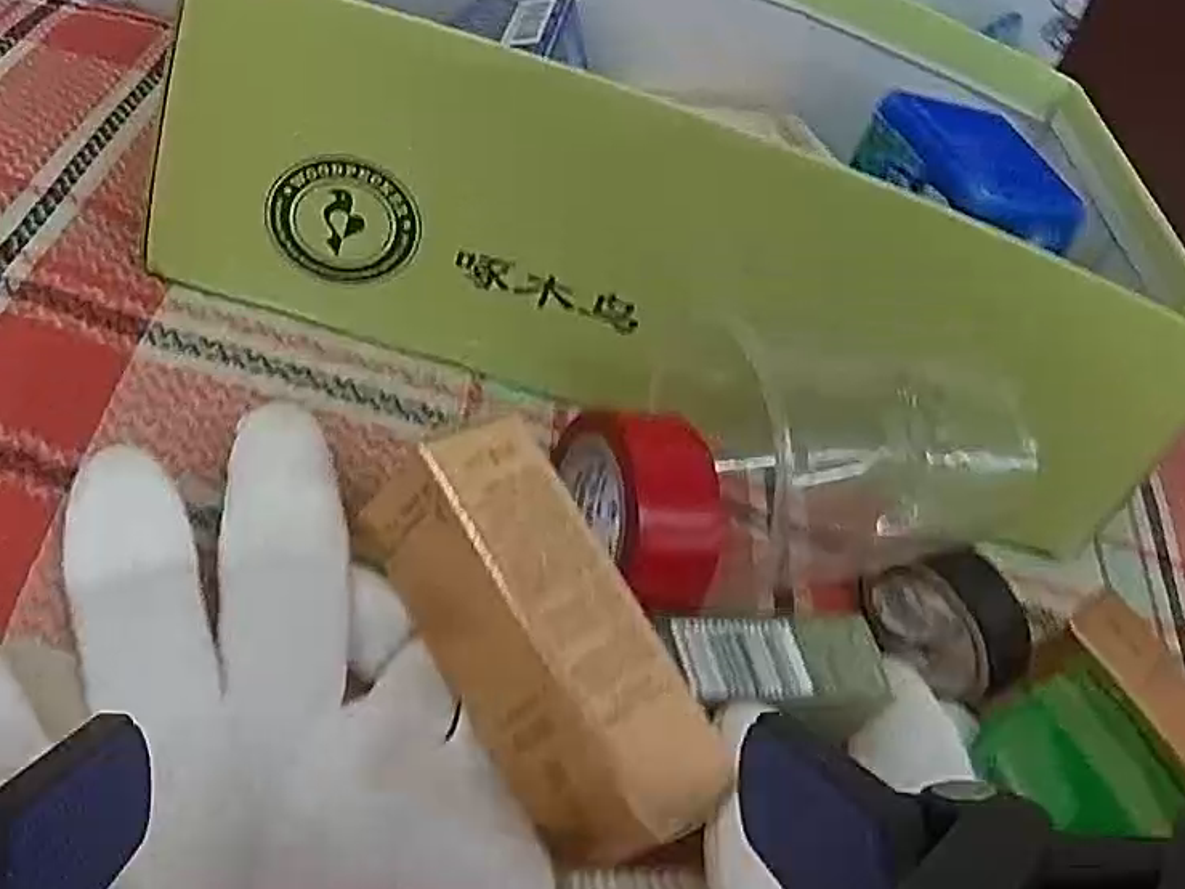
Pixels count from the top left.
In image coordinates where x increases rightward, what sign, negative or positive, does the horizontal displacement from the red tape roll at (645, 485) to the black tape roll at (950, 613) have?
Positive.
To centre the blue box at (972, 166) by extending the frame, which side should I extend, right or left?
Right.
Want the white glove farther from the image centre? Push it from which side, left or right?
Right.
